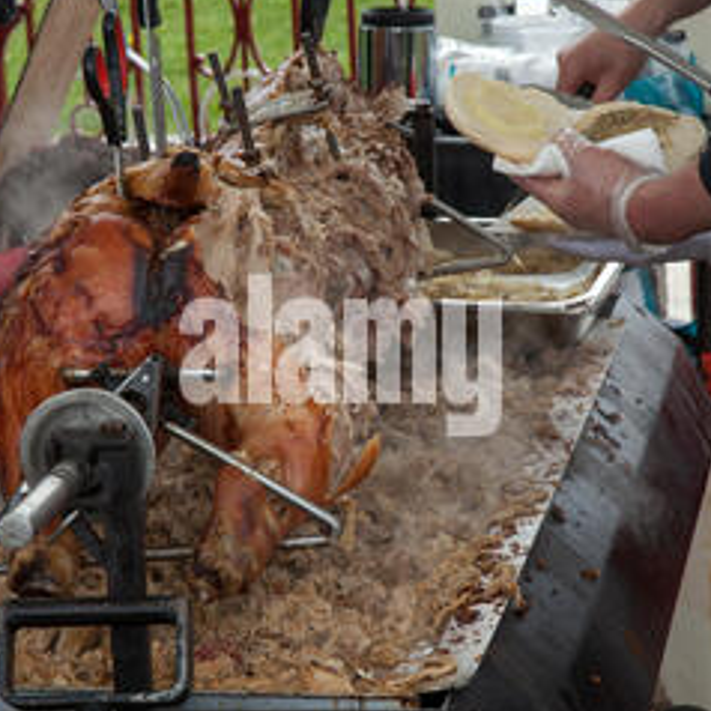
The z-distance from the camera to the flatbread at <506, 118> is 2800 mm.
